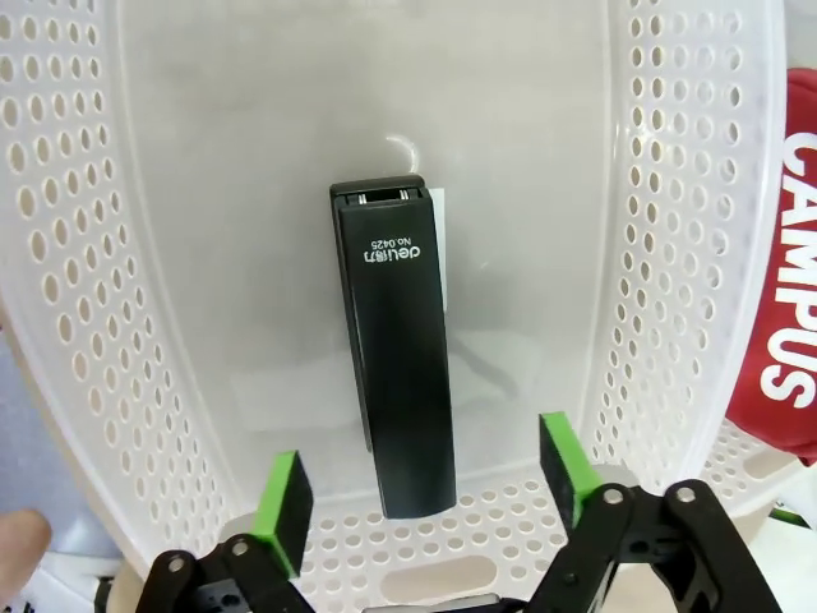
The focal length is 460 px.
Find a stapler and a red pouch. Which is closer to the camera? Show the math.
Stapler: at (392, 372), depth ≈ 14.0 cm
Red pouch: at (792, 270), depth ≈ 17.6 cm
Comparison: 14.0 < 17.6
Closer to the camera: stapler
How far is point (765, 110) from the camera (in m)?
0.097
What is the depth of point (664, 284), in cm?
16.0
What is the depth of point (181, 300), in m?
0.161
